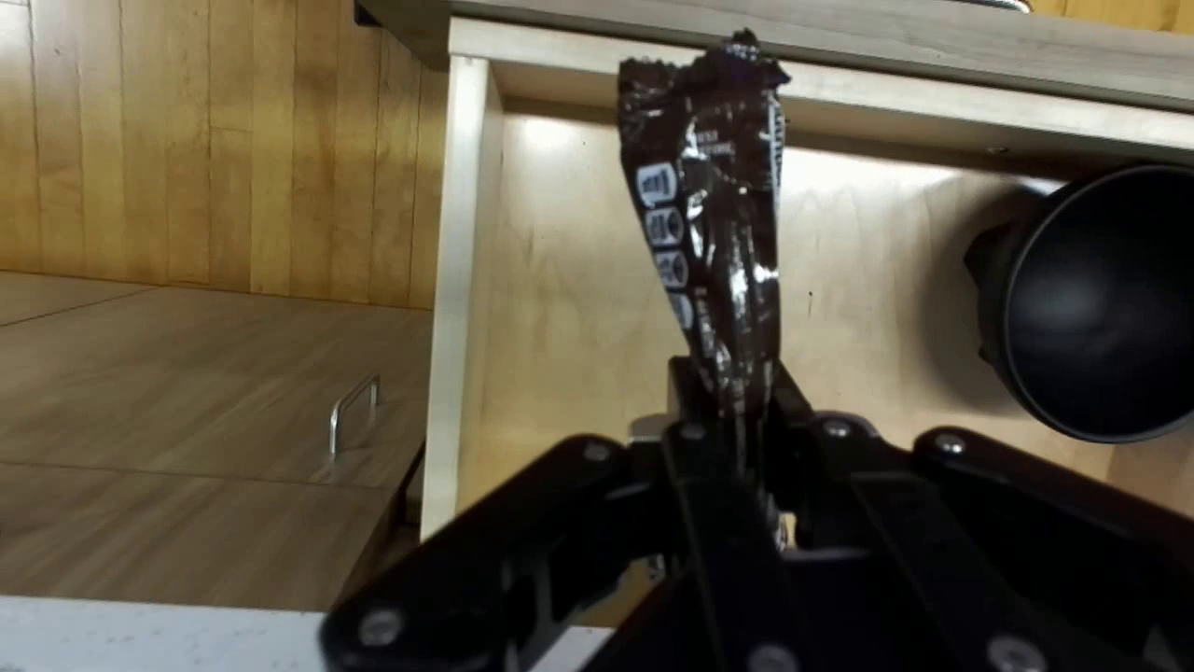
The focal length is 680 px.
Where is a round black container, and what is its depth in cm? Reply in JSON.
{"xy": [1102, 308], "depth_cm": 32.7}
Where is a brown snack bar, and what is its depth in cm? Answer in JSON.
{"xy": [718, 204], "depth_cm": 12.5}
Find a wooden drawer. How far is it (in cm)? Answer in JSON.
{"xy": [560, 280], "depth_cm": 34.0}
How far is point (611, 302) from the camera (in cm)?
34.4
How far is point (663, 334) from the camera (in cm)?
34.8
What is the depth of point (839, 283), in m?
0.35
